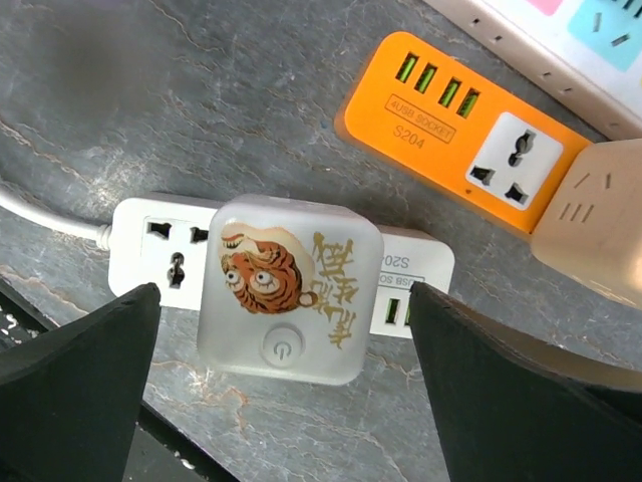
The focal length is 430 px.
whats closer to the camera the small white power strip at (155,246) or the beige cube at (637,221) The beige cube.
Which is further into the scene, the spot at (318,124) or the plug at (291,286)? The spot at (318,124).
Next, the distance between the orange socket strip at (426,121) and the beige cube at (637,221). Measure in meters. 0.085 m.
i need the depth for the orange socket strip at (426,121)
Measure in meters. 0.193 m.
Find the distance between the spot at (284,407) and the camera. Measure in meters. 0.245 m.
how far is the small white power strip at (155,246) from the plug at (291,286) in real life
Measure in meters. 0.087 m.
